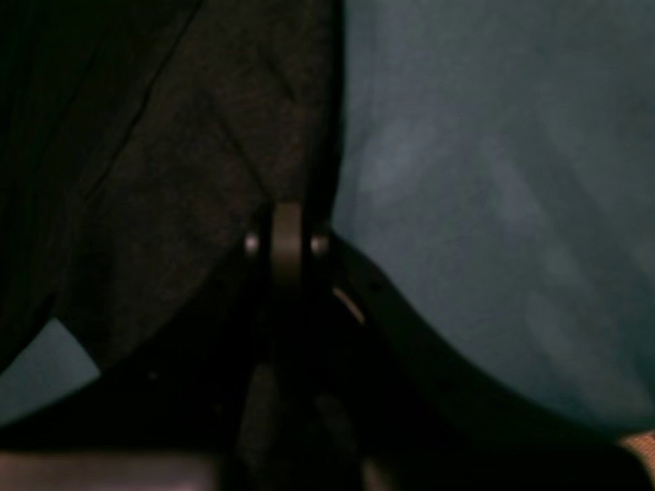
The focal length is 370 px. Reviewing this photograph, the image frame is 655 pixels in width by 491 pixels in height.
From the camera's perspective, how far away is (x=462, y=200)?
0.129 metres

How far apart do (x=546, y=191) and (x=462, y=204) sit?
0.079ft

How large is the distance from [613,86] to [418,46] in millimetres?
62

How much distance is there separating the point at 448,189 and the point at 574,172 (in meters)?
0.035

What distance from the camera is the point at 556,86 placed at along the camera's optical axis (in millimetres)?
110

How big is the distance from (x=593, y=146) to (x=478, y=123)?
33 millimetres

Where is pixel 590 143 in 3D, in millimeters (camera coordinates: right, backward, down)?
(70, -105, -27)

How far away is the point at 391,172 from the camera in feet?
0.466

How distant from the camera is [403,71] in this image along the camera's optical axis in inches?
5.50

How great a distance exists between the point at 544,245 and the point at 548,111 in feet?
0.126

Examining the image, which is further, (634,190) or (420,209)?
(420,209)

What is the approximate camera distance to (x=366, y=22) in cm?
14.8

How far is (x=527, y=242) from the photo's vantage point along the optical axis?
0.116m

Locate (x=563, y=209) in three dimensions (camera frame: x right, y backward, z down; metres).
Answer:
(0.066, -0.110, -0.010)

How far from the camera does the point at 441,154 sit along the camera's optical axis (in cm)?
13.3

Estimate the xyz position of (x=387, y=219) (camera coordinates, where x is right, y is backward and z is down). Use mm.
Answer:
(22, -142, -10)

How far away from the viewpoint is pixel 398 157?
0.141 meters

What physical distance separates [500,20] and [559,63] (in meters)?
0.024

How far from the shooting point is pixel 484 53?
0.123 m

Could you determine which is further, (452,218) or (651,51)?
(452,218)
